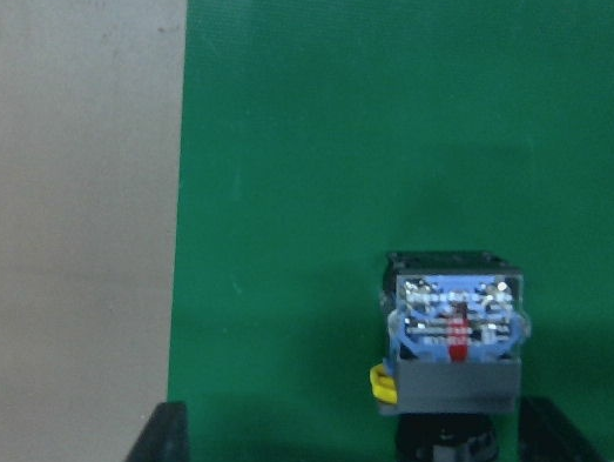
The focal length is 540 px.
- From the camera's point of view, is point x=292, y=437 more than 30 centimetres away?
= No
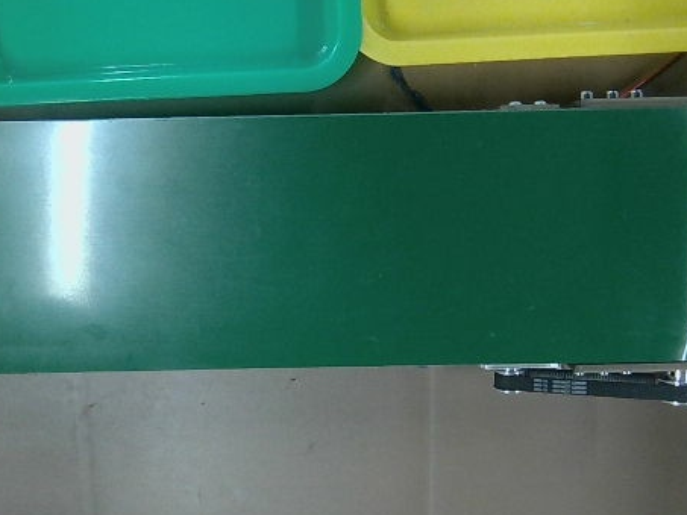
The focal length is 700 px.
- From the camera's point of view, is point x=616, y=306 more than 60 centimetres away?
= No
